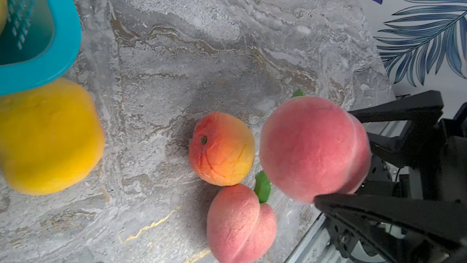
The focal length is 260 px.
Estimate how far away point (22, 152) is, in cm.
16.0
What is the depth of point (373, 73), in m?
0.531
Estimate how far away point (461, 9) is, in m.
0.479
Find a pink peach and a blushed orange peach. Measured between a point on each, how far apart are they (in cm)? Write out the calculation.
Pink peach: at (242, 222), depth ≈ 24.7 cm
Blushed orange peach: at (221, 145), depth ≈ 24.7 cm
Difference in the image plane ≈ 7.2 cm
Depth difference = 24.7 − 24.7 = 0.0 cm
Straight-line distance = √(difference in the image plane² + depth difference²) = √(7.2² + 0.0²) = 7.2 cm
